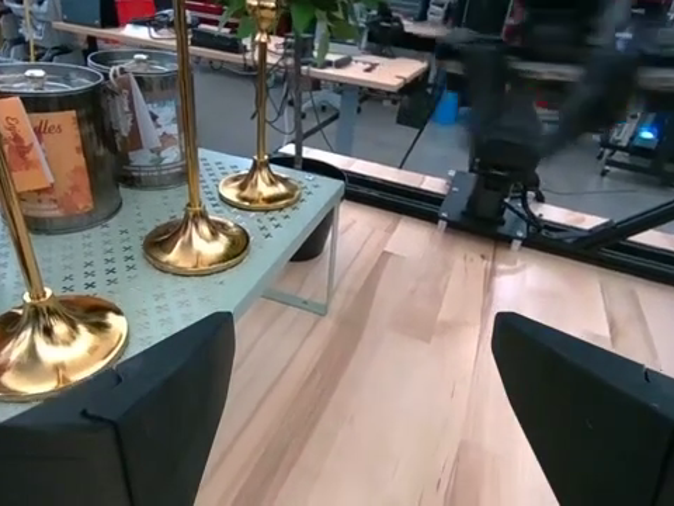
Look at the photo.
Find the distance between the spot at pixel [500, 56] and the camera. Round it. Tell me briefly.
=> 0.3 meters, roughly.
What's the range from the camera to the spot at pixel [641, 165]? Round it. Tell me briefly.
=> About 3.7 meters.
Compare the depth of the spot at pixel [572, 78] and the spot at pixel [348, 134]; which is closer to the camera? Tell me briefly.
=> The spot at pixel [572, 78], by the look of it.
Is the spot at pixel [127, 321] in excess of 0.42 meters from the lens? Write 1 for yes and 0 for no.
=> 0
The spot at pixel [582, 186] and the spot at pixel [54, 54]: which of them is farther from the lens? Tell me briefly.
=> My answer is the spot at pixel [582, 186].
